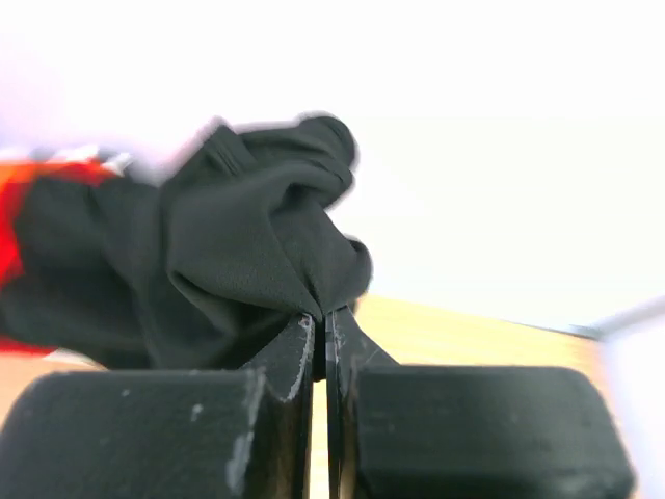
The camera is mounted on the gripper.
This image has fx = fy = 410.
(1) How far into the scene is the surface at (603, 369), counting from the camera?
A: 887 mm
B: 502 mm
Solution: A
(2) Guess how far the surface at (205, 25) is from the lens.
A: 196 mm
B: 802 mm
C: 396 mm
D: 1625 mm
Solution: C
(3) Depth estimate for the surface at (480, 313), please.
A: 453 mm
B: 842 mm
Solution: B
(4) I'd like the distance from the camera to the surface at (413, 98).
A: 293 mm
B: 710 mm
C: 456 mm
D: 1105 mm
Solution: C
(5) I want to know how far the surface at (211, 213) is from the camera.
A: 343 mm
B: 184 mm
Solution: B
